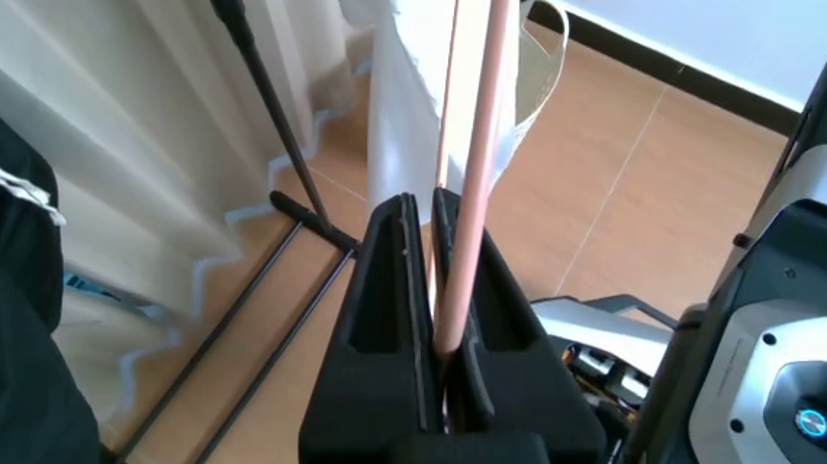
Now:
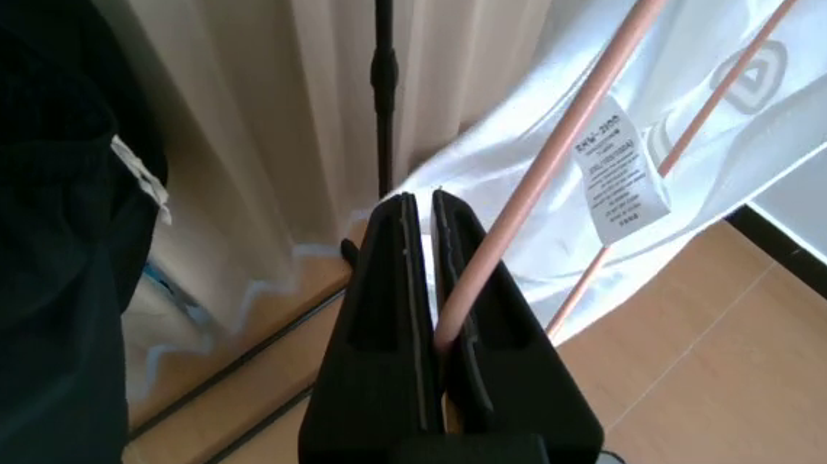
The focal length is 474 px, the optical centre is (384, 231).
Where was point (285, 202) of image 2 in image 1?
[194, 173]
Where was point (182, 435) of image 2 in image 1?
[181, 425]
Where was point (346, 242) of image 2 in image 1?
[275, 194]
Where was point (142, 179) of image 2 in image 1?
[9, 184]
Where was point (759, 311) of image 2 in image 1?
[664, 134]
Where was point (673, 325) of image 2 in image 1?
[595, 171]
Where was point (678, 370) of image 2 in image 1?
[609, 209]
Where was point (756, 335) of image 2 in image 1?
[667, 156]
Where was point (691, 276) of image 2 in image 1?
[600, 122]
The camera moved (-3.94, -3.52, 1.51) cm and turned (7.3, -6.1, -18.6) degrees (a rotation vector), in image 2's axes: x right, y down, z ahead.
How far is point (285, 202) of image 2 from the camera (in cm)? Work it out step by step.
Same point in image 1: (194, 173)
Lens distortion: small
Corrected for the turn = (194, 173) rotated by (-7.3, 6.1, 18.6) degrees = (269, 187)
Parallax in x = 269 − 285 = -16 px
Pixels from centre = 269 − 384 = -115 px
Depth = (focal length × move right − pixels from centre × move ahead) ÷ parallax = (474 × (-3.94) − (-115) × 1.51) ÷ (-16) = (-1867.56 − (-173.65)) ÷ (-16) = -1693.91 ÷ (-16) = 105.9 cm
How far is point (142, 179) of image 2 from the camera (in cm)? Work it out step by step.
Same point in image 1: (9, 184)
Lens distortion: small
Corrected for the turn = (9, 184) rotated by (-7.3, 6.1, 18.6) degrees = (112, 146)
Parallax in y = 146 − 179 = -33 px
Pixels from centre = 146 − 231 = -85 px
Depth = (focal length × move down − pixels from centre × move ahead) ÷ parallax = (474 × (-3.52) − (-85) × 1.51) ÷ (-33) = (-1668.48 − (-128.35)) ÷ (-33) = -1540.13 ÷ (-33) = 46.7 cm
